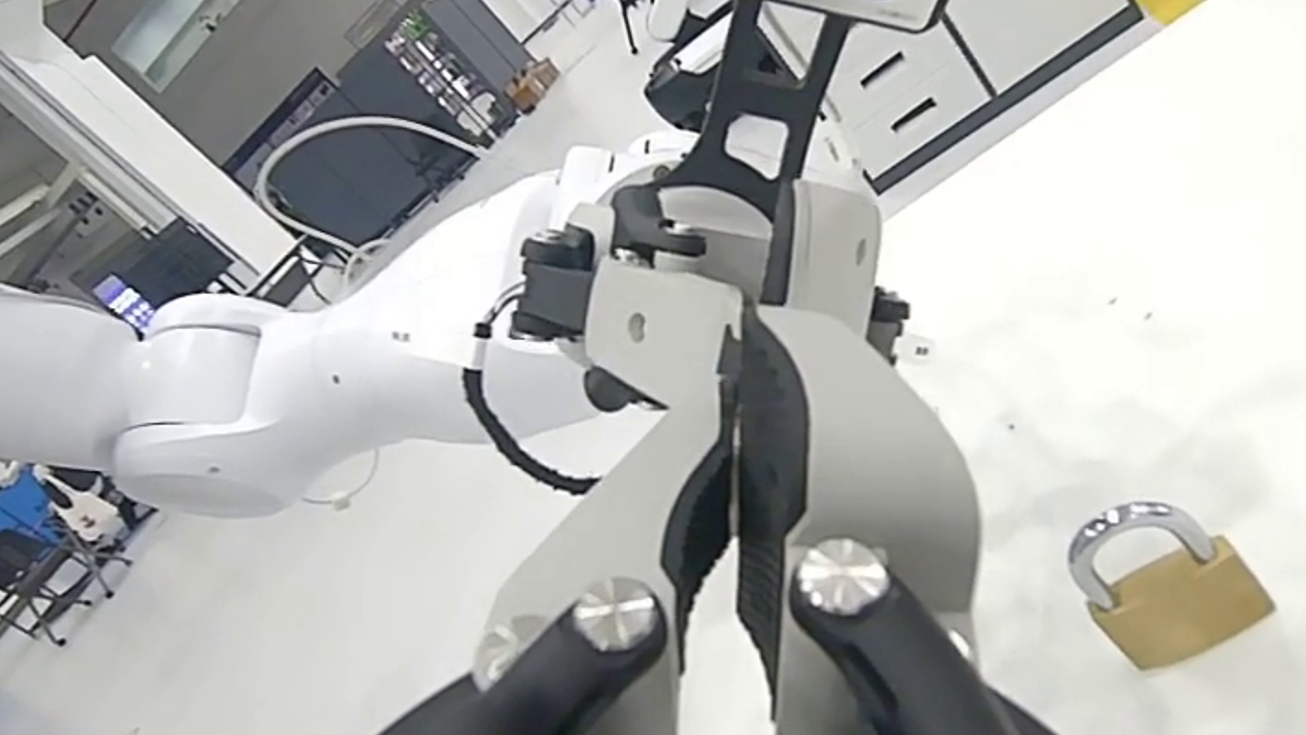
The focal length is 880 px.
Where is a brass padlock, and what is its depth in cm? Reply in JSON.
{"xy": [1185, 604], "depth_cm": 25.3}
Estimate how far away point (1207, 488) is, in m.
0.299
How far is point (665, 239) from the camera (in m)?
0.228
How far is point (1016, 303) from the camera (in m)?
0.449
